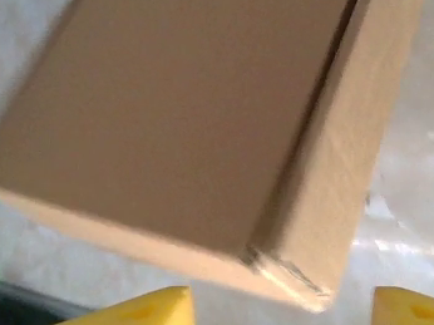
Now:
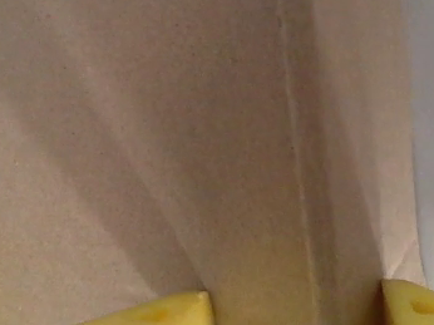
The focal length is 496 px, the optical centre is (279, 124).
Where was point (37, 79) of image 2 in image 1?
out of view
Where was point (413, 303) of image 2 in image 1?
on the gripper
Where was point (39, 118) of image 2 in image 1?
out of view
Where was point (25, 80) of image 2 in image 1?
out of view
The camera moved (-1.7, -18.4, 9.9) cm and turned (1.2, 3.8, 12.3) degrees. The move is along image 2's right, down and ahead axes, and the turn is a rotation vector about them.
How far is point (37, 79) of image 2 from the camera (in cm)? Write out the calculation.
Match in image 1: out of view, so can't triangulate
Depth ≈ 10.0 cm
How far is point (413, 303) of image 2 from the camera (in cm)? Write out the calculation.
Match in image 1: it moves with the camera, so can't triangulate
Depth ≈ 8.1 cm
